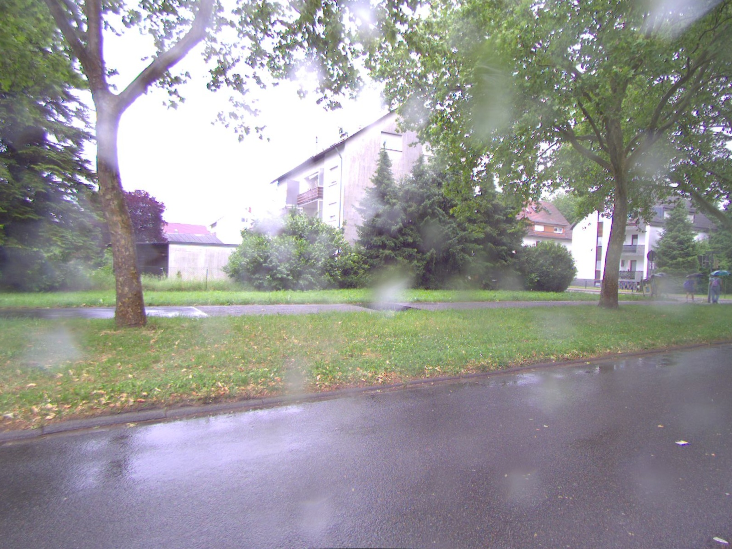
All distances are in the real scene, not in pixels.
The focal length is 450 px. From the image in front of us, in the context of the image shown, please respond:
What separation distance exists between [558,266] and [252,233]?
23.1 m

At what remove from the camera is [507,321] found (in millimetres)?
11034

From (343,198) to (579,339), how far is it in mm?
26583

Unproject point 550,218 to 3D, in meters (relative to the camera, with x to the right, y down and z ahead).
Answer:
(28.85, -8.39, 70.36)

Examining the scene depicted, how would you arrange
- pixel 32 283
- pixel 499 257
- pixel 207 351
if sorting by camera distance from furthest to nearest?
pixel 499 257 > pixel 32 283 > pixel 207 351

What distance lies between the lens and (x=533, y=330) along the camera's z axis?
1023 cm

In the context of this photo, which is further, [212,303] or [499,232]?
[499,232]

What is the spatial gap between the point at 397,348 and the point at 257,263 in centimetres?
1804

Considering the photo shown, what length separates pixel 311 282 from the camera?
2514 cm

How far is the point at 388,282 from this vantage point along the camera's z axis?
29.6 m

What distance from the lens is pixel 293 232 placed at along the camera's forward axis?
26.7m

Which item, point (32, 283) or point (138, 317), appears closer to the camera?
point (138, 317)

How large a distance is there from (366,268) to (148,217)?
30150 mm

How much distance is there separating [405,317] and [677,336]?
250 inches

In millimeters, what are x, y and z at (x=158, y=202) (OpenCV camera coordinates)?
(-22474, -7530, 48972)

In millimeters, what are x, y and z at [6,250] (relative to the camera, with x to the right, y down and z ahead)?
(-15104, -970, 18968)

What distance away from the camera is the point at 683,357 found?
332 inches

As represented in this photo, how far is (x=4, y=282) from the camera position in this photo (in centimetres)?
1891

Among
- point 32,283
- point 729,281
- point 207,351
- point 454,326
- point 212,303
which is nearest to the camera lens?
point 207,351

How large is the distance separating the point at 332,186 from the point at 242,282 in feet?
46.9

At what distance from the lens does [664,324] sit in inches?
467

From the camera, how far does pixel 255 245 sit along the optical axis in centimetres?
2398

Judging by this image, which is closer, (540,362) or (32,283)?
(540,362)
